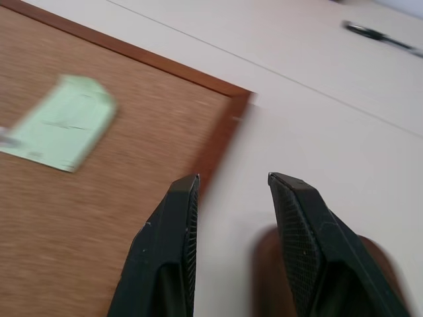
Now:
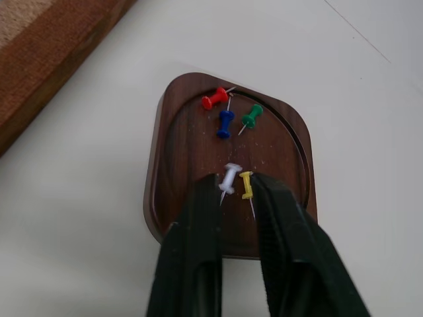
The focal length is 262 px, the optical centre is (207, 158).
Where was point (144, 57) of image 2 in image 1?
[236, 226]
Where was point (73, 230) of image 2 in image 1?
out of view
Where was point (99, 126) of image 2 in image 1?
[210, 301]
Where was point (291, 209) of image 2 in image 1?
on the gripper
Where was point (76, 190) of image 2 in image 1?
out of view
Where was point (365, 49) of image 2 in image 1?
out of view
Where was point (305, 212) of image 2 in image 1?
on the gripper
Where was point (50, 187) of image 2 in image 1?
out of view
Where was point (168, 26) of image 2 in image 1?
[250, 191]
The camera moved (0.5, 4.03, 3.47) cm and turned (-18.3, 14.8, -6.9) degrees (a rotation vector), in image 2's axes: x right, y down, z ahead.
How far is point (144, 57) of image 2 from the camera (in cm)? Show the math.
Same point in image 1: (236, 226)
Lens distortion: small
With the camera's turn undone = (236, 226) rotated by (18.3, -14.8, 6.9) degrees = (164, 140)
Shift in y = 140 − 57 = 83 px
Pixels from centre = 140 − 158 = -18 px
Depth = (focal length × move down − pixels from centre × move ahead) / shift = (262 × 4.03 − (-18) × 3.47) / 83 = (1055.86 − (-62.46)) / 83 = 1118.32 / 83 = 13.5 cm
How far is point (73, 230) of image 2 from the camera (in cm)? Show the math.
Same point in image 1: out of view, so can't triangulate
Depth by eye ≈ 9.6 cm
